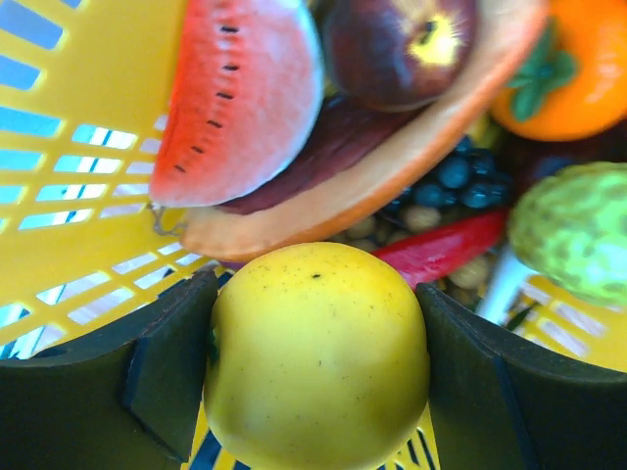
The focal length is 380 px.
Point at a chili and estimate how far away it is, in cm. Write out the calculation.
Pixel: (441, 250)
Opposite edges: (437, 228), (453, 271)
Size in pixels = √((453 - 437)² + (271 - 228)²) = 46 px
Physical size ≈ 2.8 cm
Depth = focal length · physical size / size in pixels = 380 · 2.8 / 46 = 23.1 cm
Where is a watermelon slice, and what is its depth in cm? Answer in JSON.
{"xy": [240, 93], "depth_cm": 19.5}
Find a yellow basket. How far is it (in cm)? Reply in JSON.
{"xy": [77, 117], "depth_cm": 15.2}
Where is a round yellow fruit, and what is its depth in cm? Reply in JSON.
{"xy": [315, 352], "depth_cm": 9.9}
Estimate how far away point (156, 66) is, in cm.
16.9
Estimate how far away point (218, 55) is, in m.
0.18
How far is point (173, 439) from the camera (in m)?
0.10
